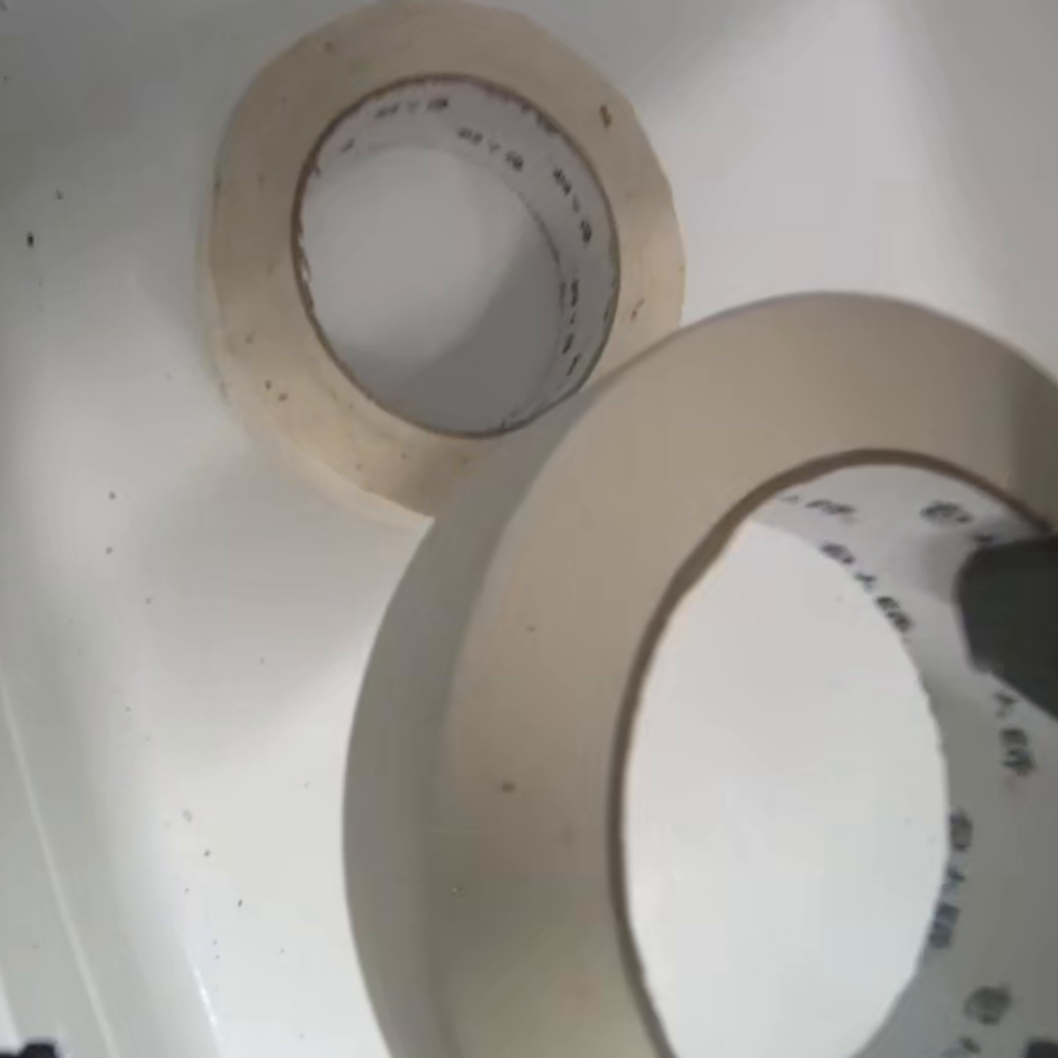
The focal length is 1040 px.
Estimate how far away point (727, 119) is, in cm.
31.0
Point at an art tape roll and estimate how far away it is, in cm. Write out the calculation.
Location: (440, 73)
Edge pixels: (224, 387), (611, 86)
Size in the image = sqrt((611 - 224)^2 + (387 - 86)^2) = 490 px
Physical size: about 11.8 cm
Depth = focal length * physical size / size in the image = 1040 * 11.8 / 490 = 25.0 cm
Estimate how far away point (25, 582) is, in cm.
23.9
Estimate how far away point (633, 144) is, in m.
0.261
